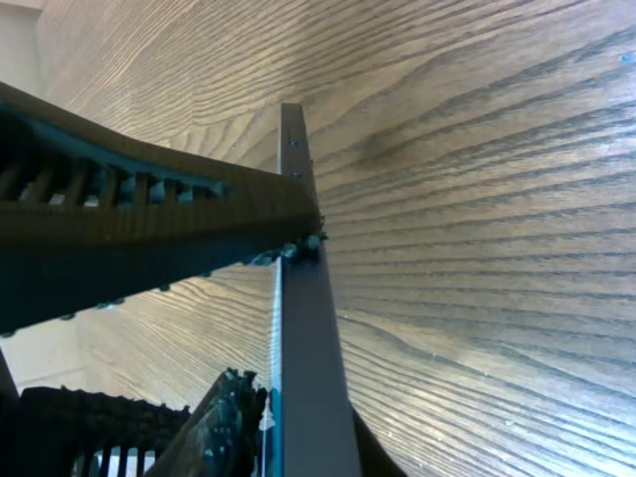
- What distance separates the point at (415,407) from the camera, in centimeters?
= 21.6
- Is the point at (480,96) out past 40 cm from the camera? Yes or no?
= no
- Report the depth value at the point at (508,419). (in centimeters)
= 18.2
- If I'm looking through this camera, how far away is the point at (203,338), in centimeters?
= 37.8
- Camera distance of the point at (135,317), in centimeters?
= 50.6
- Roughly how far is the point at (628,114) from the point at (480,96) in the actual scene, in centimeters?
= 4.9
